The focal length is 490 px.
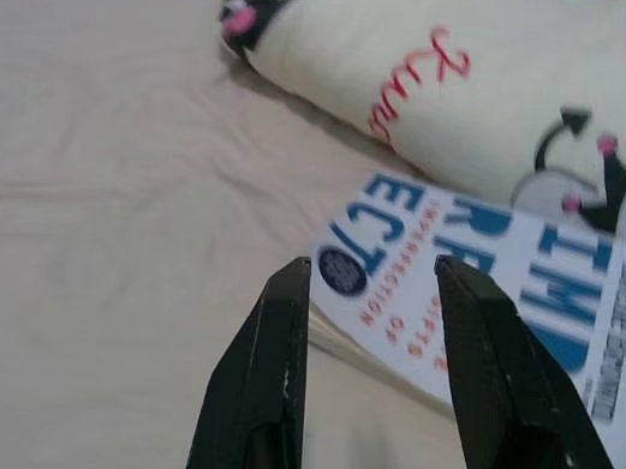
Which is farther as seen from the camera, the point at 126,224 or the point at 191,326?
the point at 126,224

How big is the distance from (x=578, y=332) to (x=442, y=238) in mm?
94

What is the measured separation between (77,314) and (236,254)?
0.333ft

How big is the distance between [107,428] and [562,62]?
1.166 ft

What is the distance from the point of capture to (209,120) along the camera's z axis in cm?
43.8

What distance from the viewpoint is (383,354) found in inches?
10.38

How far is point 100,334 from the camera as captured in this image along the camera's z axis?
11.55 inches

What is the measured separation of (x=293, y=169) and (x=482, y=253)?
0.160 m

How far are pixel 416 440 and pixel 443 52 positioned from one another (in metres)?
0.255

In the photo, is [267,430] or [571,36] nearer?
[267,430]

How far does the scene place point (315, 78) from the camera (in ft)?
1.289

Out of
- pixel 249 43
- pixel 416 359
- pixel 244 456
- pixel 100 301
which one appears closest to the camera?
pixel 244 456

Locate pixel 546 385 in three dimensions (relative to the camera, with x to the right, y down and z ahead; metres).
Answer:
(0.034, 0.022, 0.071)

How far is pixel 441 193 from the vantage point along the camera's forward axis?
0.341 m

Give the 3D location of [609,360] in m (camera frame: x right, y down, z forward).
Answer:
(0.153, 0.065, 0.251)

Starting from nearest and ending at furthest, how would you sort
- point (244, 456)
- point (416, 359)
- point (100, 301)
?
1. point (244, 456)
2. point (416, 359)
3. point (100, 301)

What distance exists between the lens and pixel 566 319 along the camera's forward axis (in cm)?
26.8

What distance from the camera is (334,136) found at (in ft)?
1.362

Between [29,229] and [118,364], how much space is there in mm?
141

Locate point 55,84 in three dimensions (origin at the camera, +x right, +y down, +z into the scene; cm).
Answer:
(-25.5, -14.9, 48.8)

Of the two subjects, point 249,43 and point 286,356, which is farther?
point 249,43

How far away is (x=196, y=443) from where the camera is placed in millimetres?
67

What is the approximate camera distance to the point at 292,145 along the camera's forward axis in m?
0.410
